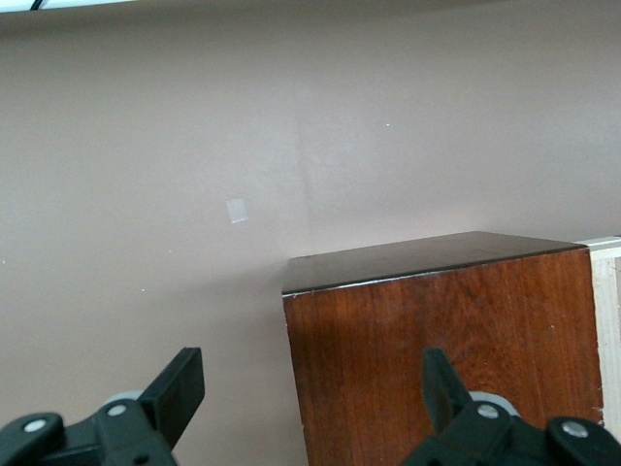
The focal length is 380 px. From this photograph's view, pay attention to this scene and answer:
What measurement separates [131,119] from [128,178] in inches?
3.00

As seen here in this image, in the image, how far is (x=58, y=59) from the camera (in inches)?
19.03

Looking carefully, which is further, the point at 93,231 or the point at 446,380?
the point at 93,231

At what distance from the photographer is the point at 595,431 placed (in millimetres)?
92

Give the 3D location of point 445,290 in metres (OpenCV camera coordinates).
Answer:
(0.107, 0.043, 0.305)

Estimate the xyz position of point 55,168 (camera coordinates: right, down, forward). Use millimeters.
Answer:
(-340, -91, 492)

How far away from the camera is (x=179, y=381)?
0.13 meters

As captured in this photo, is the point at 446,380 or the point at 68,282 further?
the point at 68,282

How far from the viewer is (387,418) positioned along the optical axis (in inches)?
12.20

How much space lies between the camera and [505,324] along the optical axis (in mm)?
308

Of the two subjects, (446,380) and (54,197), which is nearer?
(446,380)

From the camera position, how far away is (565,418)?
99mm

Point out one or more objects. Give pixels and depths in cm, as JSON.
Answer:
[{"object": "box", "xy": [485, 325], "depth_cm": 30.8}]

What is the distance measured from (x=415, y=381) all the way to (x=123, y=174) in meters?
0.43

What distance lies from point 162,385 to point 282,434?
1.512 feet

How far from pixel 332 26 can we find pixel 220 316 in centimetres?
41.4

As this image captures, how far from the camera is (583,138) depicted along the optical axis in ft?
1.68

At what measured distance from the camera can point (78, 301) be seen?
1.653 ft
